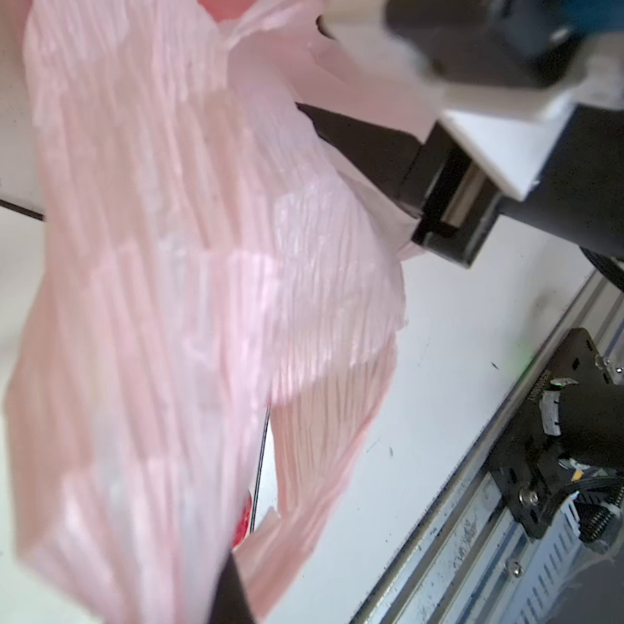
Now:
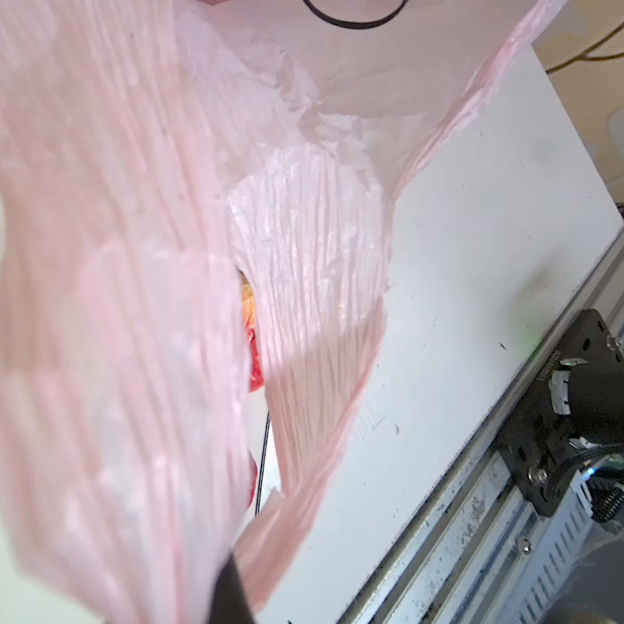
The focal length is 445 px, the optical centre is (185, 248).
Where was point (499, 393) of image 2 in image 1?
[490, 413]
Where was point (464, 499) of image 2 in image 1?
[456, 521]
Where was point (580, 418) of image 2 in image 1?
[570, 439]
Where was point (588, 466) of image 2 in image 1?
[578, 490]
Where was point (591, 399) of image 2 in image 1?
[581, 418]
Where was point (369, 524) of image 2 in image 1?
[363, 550]
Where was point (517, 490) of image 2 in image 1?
[507, 512]
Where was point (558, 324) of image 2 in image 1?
[548, 343]
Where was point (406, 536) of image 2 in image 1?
[398, 561]
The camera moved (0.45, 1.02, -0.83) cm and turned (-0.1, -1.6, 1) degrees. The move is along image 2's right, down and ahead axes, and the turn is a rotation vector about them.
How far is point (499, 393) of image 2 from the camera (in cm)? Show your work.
Same point in image 1: (490, 413)
Lens distortion: small, but non-square pixels can throw off triangulation
Estimated depth ≈ 37.3 cm
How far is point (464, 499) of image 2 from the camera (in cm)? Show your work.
Same point in image 1: (456, 521)
Lens distortion: small, but non-square pixels can throw off triangulation
Estimated depth ≈ 33.4 cm
